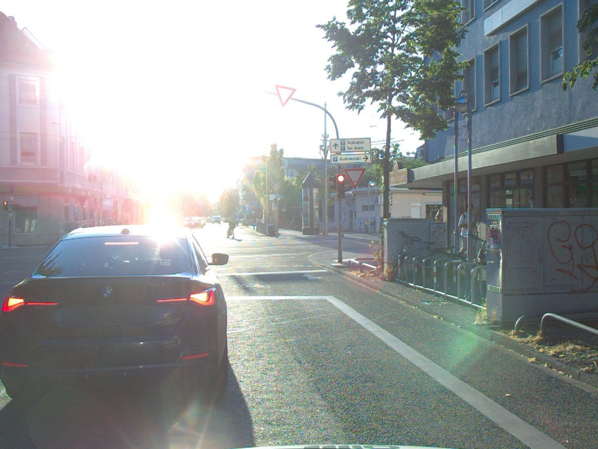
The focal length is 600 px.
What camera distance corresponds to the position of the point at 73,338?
4523mm

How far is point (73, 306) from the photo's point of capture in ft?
14.9

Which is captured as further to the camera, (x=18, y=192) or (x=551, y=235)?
(x=18, y=192)

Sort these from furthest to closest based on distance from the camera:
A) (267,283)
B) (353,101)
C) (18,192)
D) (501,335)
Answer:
(18,192), (353,101), (267,283), (501,335)

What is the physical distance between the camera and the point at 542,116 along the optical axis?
16.7 m

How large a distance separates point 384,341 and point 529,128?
1195 centimetres

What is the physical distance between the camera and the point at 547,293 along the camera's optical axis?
882 centimetres

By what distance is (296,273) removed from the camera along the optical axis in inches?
708

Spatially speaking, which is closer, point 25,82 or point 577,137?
point 577,137

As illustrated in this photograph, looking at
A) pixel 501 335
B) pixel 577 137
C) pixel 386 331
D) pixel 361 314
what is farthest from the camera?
pixel 577 137

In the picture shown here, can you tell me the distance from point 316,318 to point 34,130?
1426 inches

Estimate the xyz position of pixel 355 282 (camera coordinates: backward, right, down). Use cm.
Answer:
(-1549, 146, 142)

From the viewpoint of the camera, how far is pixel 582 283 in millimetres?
8909

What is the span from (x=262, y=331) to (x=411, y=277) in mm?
7644

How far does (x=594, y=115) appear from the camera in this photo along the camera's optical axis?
47.1 feet

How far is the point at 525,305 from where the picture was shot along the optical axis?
28.7 feet

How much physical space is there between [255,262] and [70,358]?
59.4ft

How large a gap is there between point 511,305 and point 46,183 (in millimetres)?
37905

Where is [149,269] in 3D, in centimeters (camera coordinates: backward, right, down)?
(-478, -117, 34)

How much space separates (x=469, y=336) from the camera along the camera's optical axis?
26.9 ft

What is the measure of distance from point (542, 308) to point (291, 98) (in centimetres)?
1450

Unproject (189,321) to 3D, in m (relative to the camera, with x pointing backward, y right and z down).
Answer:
(-4.63, -0.83, 0.70)

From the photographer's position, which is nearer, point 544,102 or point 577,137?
point 577,137
